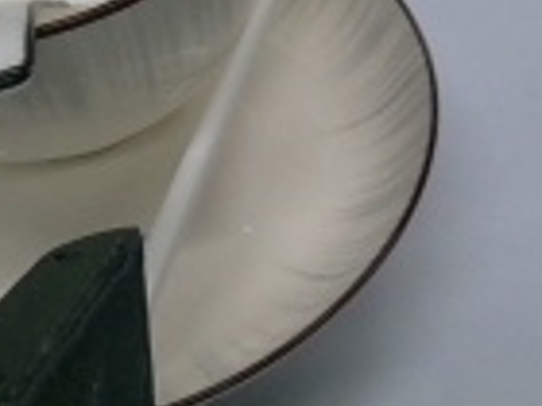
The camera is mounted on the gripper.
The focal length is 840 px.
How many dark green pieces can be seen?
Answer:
There is one dark green piece in view.
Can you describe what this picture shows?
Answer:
It is a blurry close-up of a shallow cream dish with a dark brown rim and a pale raised strip across it, with a dark green piece at the lower left, on a plain pale surface.
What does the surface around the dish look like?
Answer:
It is a plain, smooth surface in a pale bluish gray.
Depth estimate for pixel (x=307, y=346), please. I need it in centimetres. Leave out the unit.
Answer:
19.7
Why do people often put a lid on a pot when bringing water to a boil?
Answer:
The lid keeps heat in, so the water boils sooner.
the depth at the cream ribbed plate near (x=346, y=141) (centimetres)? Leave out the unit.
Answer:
22.1
